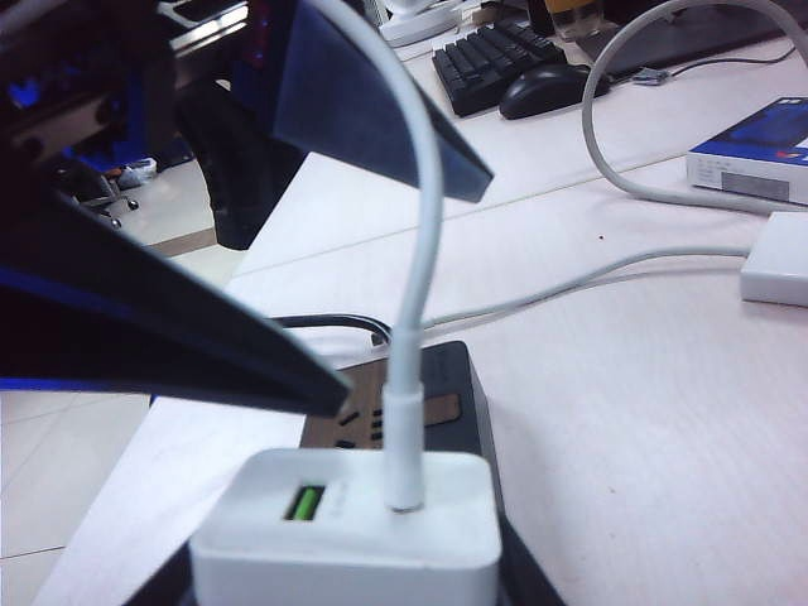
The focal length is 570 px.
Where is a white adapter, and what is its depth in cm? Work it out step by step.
Pixel: (301, 533)
Endpoints: (201, 527), (498, 527)
Span in pixels = 498 - 201 = 297 px
True span ~ 4.3 cm
Depth = focal length * true span / span in pixels = 570 * 4.3 / 297 = 8.3 cm
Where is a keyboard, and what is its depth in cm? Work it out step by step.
Pixel: (477, 66)
Endpoints: (445, 88), (544, 38)
Span in pixels = sqrt((544 - 445)**2 + (88 - 38)**2) = 111 px
True span ~ 13.1 cm
Depth = focal length * true span / span in pixels = 570 * 13.1 / 111 = 67.3 cm
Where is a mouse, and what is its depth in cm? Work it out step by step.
Pixel: (543, 89)
Endpoints: (539, 68), (549, 110)
Span in pixels = sqrt((549 - 539)**2 + (110 - 68)**2) = 43 px
True span ~ 4.6 cm
Depth = focal length * true span / span in pixels = 570 * 4.6 / 43 = 61.0 cm
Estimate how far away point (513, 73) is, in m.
0.654
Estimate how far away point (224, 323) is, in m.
0.100
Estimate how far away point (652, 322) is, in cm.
27.0
